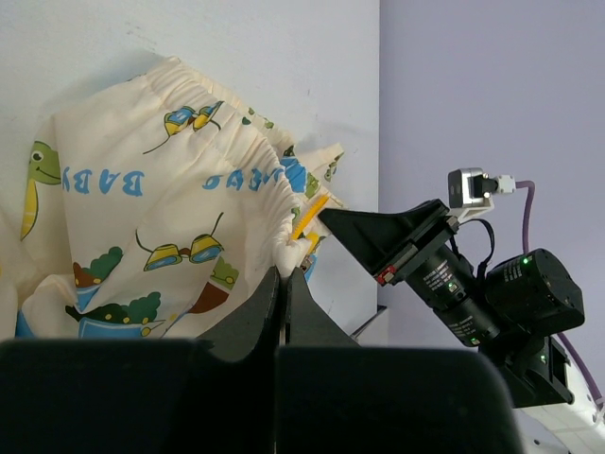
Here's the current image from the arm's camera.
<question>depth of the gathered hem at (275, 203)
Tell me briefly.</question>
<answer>The estimated depth of the gathered hem at (275, 203) from the camera is 19.2 centimetres.</answer>
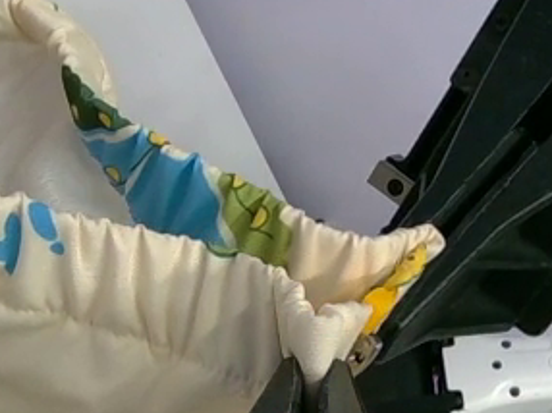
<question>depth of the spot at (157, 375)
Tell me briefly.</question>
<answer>The estimated depth of the spot at (157, 375) from the camera is 18.0 centimetres.</answer>
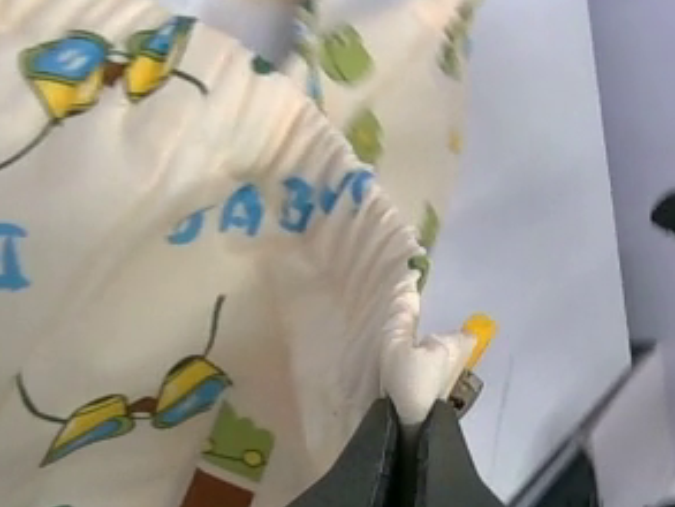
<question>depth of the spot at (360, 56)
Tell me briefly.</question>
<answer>The estimated depth of the spot at (360, 56) from the camera is 40.4 centimetres.</answer>
